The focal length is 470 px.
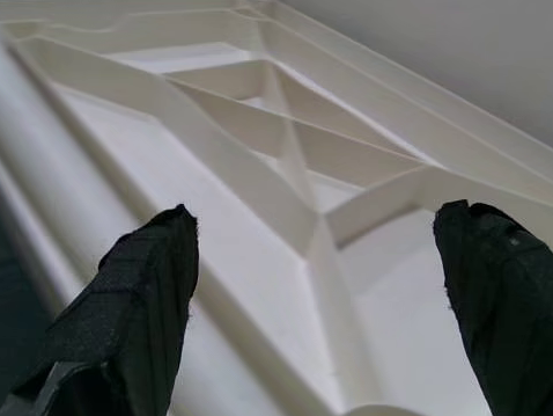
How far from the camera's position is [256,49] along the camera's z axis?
484 millimetres

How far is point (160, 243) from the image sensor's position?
8.4cm

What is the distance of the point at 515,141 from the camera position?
349 mm

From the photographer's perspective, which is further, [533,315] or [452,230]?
[452,230]

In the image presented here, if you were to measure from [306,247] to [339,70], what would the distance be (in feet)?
0.860

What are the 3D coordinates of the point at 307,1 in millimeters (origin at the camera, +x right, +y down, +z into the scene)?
(31, -213, 475)

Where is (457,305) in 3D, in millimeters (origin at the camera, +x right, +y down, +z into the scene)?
(35, 19, 94)

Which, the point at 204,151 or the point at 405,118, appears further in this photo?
the point at 405,118

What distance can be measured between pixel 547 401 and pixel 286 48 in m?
0.462

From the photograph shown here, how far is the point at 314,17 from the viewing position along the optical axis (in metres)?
0.472

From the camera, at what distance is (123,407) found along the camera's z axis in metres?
0.064

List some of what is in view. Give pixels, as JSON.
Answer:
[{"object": "white leg", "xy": [0, 134]}, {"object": "ribbed underside", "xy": [287, 147]}]

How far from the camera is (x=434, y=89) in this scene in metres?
0.391

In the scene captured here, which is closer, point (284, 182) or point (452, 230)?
point (452, 230)

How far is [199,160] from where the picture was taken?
28.0 cm

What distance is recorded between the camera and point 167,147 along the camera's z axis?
0.283 metres
